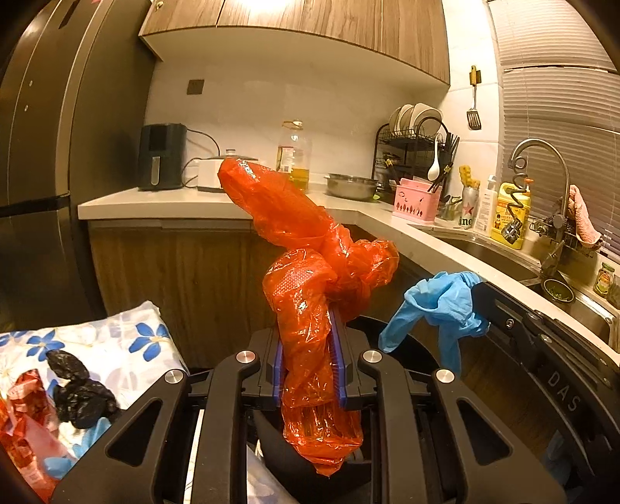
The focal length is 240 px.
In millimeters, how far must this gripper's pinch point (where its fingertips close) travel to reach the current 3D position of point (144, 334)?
358

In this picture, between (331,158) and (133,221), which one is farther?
(331,158)

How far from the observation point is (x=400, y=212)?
77.8 centimetres

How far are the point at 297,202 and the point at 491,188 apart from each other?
0.94 m

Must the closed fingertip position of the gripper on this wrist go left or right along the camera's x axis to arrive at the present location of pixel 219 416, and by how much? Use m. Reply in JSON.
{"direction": "left", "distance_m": 0.023}

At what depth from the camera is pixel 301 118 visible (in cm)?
112.6

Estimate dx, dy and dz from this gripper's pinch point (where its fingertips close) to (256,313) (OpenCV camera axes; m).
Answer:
(-0.187, 0.180, 0.701)

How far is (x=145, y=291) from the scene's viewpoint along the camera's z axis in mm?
699

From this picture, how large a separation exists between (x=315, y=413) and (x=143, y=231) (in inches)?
30.35

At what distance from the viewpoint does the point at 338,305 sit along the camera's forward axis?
11.8 cm

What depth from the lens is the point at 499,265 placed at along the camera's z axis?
24.28 inches

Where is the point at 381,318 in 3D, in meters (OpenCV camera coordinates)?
(0.208, 0.185, 0.646)

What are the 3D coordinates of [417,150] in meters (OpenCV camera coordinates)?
(0.538, -0.506, 1.014)

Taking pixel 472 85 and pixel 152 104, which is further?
pixel 152 104

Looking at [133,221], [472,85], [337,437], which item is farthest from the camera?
[472,85]

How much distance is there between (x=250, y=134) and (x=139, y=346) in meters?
1.10

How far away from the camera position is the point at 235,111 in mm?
1033

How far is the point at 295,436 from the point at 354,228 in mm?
730

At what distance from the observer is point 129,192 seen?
0.80m

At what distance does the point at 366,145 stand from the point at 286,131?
0.52 m

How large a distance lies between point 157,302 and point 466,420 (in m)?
0.90

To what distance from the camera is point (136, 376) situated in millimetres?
241

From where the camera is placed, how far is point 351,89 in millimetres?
1114

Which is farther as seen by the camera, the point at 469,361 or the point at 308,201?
the point at 469,361

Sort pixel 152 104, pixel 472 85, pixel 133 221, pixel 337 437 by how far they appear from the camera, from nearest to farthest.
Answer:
pixel 337 437
pixel 133 221
pixel 472 85
pixel 152 104

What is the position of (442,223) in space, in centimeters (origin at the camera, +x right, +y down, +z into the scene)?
(51.9, -11.7, 82.2)

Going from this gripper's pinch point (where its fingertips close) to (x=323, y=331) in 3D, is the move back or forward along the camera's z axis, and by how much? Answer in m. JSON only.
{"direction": "back", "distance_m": 0.039}
